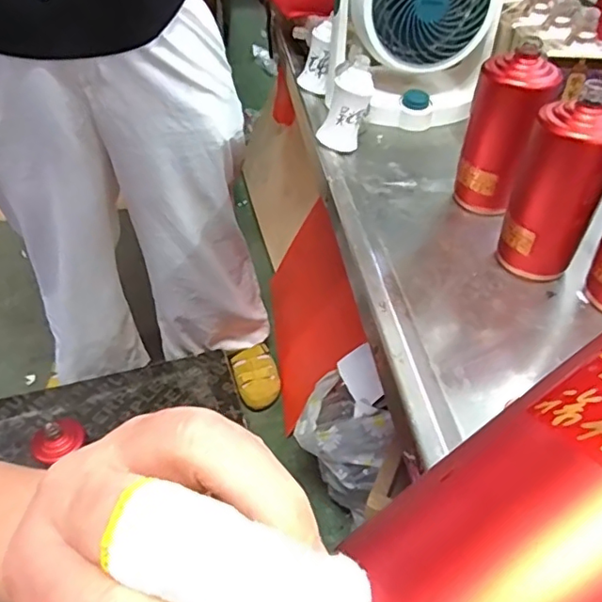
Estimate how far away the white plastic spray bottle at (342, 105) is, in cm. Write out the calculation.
Opposite edges: (365, 55), (333, 150)
Real size ≈ 13.5 cm
Apparent size = √((365 - 333)² + (150 - 55)²) = 100 px
Focal length ≈ 570 px
Depth = focal length · real size / apparent size = 570 · 13.5 / 100 = 77.0 cm
